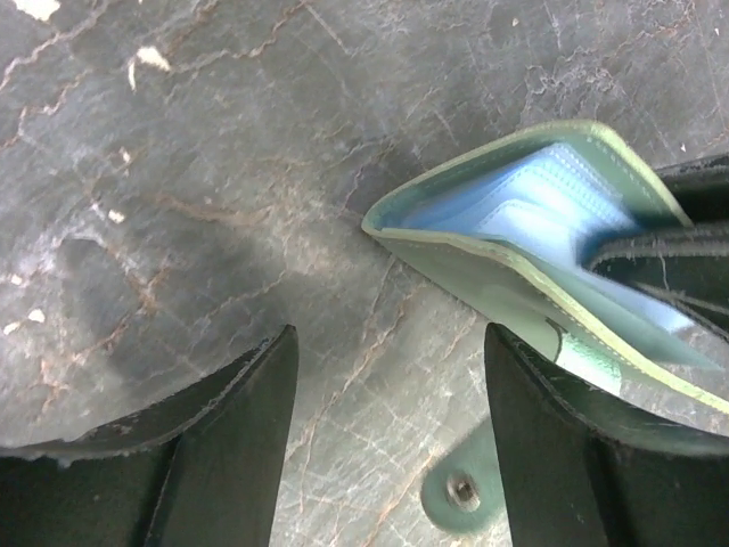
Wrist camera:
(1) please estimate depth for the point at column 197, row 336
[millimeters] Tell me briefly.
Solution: 145 mm.
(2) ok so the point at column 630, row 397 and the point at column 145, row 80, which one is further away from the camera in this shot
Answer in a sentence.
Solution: The point at column 630, row 397 lies farther out.
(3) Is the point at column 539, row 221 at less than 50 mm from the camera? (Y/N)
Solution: N
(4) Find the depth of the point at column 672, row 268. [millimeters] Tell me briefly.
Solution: 116 mm.
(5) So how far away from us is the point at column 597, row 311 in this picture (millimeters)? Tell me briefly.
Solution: Looks like 123 mm.
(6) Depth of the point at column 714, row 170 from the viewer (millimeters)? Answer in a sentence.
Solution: It's about 116 mm away.
